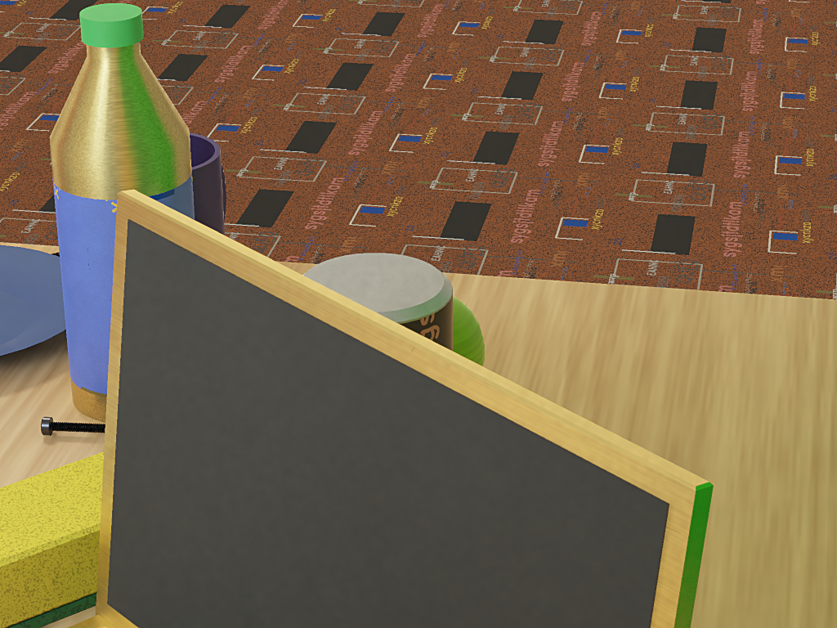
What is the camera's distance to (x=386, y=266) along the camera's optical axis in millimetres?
986

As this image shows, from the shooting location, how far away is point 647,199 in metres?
3.692

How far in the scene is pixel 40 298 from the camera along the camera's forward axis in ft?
3.939

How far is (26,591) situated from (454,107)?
327.3cm

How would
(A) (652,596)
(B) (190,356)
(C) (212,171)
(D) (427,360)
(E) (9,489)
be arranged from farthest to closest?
(C) (212,171), (E) (9,489), (B) (190,356), (D) (427,360), (A) (652,596)

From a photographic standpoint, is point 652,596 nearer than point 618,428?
Yes

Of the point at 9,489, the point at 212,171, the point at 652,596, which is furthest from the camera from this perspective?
the point at 212,171

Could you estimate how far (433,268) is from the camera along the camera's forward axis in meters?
0.984

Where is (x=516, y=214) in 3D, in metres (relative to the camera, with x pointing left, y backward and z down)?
(-0.170, -3.633, -0.171)

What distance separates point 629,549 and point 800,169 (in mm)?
3244

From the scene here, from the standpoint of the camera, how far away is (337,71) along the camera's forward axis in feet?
14.185

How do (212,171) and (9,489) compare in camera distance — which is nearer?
(9,489)

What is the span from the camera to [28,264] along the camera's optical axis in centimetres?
122.9

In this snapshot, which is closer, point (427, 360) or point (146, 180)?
point (427, 360)

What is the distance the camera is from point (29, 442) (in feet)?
3.486

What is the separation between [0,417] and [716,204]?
269.2 cm

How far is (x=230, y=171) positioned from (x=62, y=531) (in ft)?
9.660

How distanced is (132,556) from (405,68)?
352.2 centimetres

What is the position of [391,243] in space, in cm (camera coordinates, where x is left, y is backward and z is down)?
(4.6, -352.5, -11.8)

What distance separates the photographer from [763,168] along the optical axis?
3817 mm

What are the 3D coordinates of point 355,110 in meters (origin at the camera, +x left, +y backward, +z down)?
(0.122, -4.111, -0.396)

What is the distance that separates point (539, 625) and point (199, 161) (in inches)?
21.44

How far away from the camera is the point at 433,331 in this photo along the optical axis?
0.955m
